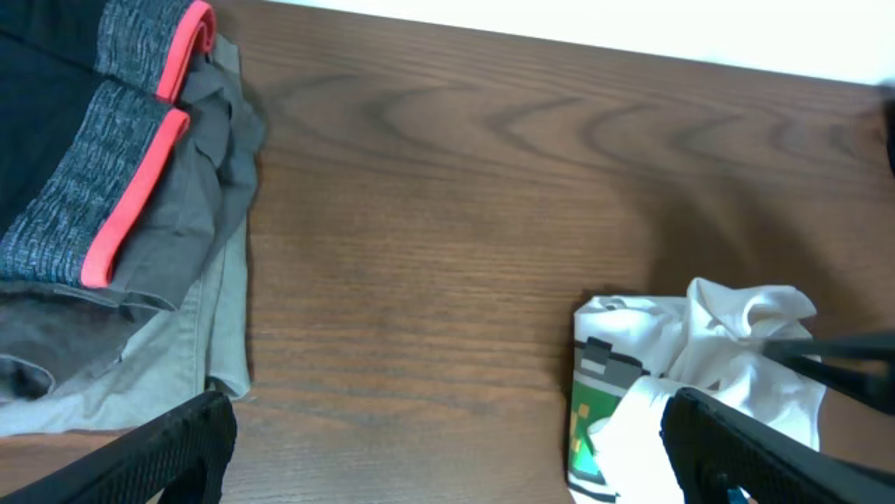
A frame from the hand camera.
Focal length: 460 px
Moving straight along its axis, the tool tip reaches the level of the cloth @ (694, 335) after 0.198 meters.
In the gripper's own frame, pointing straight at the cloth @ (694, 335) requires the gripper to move down.
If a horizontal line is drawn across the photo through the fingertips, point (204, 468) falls below it.
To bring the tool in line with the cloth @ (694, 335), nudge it right.
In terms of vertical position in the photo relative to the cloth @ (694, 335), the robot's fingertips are further down.
